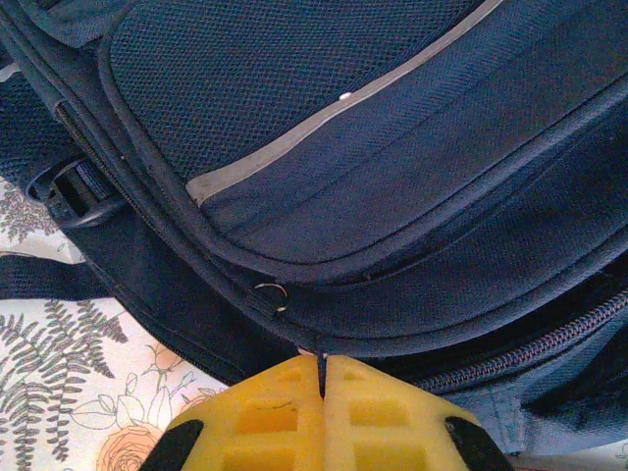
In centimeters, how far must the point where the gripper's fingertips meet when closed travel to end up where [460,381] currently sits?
5.0

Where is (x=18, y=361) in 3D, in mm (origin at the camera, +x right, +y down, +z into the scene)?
(-164, 69, 207)

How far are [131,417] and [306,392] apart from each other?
16.5cm

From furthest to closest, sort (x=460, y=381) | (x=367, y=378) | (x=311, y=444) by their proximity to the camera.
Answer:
(x=460, y=381) → (x=367, y=378) → (x=311, y=444)

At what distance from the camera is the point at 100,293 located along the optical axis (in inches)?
8.28

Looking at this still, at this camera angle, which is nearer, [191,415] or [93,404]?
[191,415]

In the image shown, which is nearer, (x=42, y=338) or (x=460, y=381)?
(x=460, y=381)

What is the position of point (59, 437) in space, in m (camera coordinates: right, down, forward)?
(-0.133, 0.104, 0.196)

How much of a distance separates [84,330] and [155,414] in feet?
0.20

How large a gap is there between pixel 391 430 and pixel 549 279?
0.08m

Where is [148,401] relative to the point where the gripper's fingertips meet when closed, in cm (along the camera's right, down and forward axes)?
(-8.8, 5.1, 10.1)

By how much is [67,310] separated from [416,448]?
0.713 ft

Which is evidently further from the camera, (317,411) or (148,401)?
(148,401)

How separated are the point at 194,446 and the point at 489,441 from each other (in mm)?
45

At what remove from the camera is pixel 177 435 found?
0.06 metres

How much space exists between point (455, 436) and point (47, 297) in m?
0.23

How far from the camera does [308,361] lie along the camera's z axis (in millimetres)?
86

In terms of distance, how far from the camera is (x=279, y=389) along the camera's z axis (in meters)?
0.07

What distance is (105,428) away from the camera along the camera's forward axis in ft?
0.64

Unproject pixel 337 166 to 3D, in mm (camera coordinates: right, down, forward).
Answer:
(7, -23, 127)

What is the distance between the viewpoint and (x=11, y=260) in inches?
8.46

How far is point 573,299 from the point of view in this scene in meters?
0.12

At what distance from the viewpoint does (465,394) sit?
118mm

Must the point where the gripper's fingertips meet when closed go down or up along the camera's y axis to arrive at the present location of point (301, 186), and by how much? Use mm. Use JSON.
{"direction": "up", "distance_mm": 51}

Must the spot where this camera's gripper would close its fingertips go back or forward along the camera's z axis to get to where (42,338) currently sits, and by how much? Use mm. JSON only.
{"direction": "forward", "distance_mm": 115}

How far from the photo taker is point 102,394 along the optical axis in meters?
0.20

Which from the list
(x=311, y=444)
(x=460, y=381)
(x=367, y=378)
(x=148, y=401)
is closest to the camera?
(x=311, y=444)
